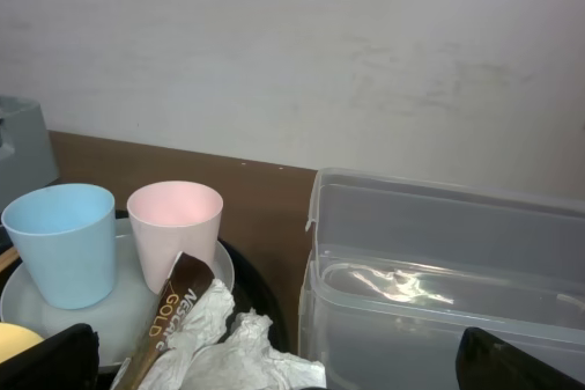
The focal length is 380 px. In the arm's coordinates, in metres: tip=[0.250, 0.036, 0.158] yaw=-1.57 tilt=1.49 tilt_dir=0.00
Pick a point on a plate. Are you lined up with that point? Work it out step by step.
Plate: pixel (118, 317)
Where the gripper would land if it went straight down: below the picture
Gap right in the picture ≈ -0.117 m
Gap up in the picture ≈ 0.158 m
Picture right, in the arm's axes = (cos(yaw), sin(yaw)) = (cos(-1.57), sin(-1.57)) = (0.001, -1.000)
Picture up, in the arm's axes = (-sin(yaw), cos(yaw)) = (1.000, 0.001)
Move = gap right × picture right + gap up × picture up = -0.117 × (0.001, -1.000) + 0.158 × (1.000, 0.001) = (0.158, 0.117) m
Target = tip + move = (0.250, 0.036) + (0.158, 0.117) = (0.408, 0.153) m
Distance to move = √(0.158² + 0.117²) = 0.197 m
Lined up (within 0.02 m)? 0.197 ≥ 0.02, so no
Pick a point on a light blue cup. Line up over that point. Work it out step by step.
Light blue cup: pixel (59, 219)
Where the gripper would land if it went straight down: below the picture
Gap right in the picture ≈ -0.175 m
Gap up in the picture ≈ 0.201 m
Picture right, in the arm's axes = (cos(yaw), sin(yaw)) = (cos(-1.57), sin(-1.57)) = (0.001, -1.000)
Picture up, in the arm's axes = (-sin(yaw), cos(yaw)) = (1.000, 0.001)
Move = gap right × picture right + gap up × picture up = -0.175 × (0.001, -1.000) + 0.201 × (1.000, 0.001) = (0.201, 0.175) m
Target = tip + move = (0.250, 0.036) + (0.201, 0.175) = (0.451, 0.211) m
Distance to move = √(0.201² + 0.175²) = 0.267 m
Lined up to begin with (within 0.02 m)? 0.267 ≥ 0.02, so no
